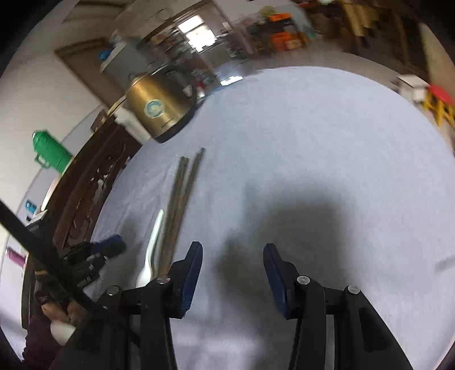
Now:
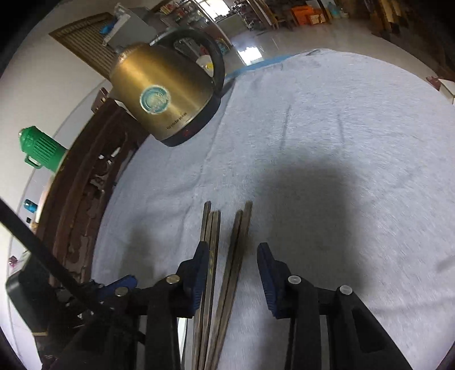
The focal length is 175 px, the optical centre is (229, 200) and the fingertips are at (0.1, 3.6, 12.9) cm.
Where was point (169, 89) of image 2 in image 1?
[163, 103]
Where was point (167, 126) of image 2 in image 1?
[160, 126]
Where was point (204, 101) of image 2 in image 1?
[184, 112]
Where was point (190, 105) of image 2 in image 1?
[175, 114]
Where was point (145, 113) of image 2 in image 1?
[147, 118]
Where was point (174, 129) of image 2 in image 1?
[164, 128]
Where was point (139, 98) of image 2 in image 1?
[144, 108]
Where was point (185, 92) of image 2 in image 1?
[172, 105]
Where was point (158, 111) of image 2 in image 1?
[156, 116]
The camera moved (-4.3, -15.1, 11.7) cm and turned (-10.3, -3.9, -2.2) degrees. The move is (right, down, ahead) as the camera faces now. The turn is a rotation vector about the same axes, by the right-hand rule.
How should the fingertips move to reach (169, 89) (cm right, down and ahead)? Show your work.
In image 1: (163, 103)
Lens distortion: too large to triangulate
Estimated depth ≈ 22.5 cm
Right of the camera ≈ -9.6 cm
Down from the camera ≈ -17.6 cm
Offset = (right, down, depth) − fingertips = (-9.6, -17.6, 22.5) − (0.1, 3.6, 12.9) = (-9.7, -21.2, 9.6) cm
Is that point where the fingertips would close? no
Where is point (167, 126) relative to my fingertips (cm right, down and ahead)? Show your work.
In image 1: (160, 126)
Lens distortion: too large to triangulate
Estimated depth ≈ 27.0 cm
Right of the camera ≈ -10.9 cm
Down from the camera ≈ -12.8 cm
Offset = (right, down, depth) − fingertips = (-10.9, -12.8, 27.0) − (0.1, 3.6, 12.9) = (-11.0, -16.4, 14.1) cm
Is that point where the fingertips would close? no
